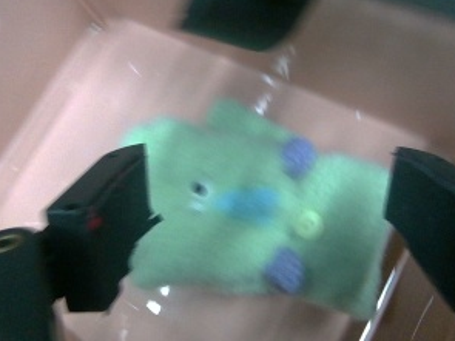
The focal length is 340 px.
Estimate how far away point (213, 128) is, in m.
0.14
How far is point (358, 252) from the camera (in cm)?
11.3
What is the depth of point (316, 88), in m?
0.18
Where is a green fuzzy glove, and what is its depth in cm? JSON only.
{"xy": [235, 232], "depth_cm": 12.1}
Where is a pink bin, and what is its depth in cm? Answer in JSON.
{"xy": [411, 70], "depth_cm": 12.5}
